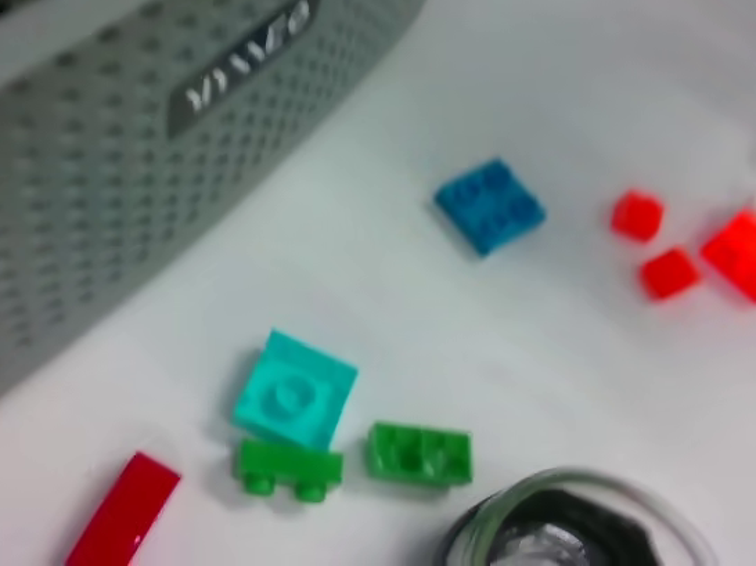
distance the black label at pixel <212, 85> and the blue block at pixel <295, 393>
10.7 cm.
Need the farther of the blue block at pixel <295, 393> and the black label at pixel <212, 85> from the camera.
The blue block.
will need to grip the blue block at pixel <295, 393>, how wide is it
3.1 cm.
